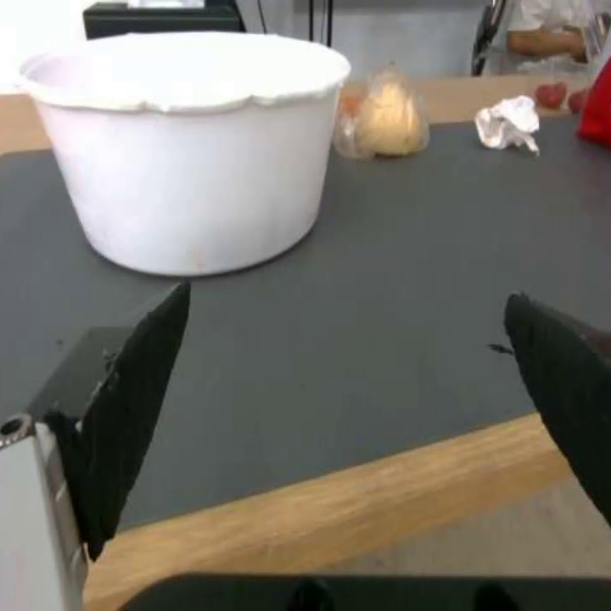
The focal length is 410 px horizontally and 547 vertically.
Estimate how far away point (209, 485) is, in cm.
17.3
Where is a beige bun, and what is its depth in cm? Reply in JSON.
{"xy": [387, 115], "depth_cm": 44.1}
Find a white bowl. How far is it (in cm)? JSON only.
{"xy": [187, 143], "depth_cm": 22.5}
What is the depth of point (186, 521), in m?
0.16
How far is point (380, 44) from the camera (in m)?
3.52
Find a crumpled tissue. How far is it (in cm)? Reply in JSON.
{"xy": [509, 123], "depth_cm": 47.3}
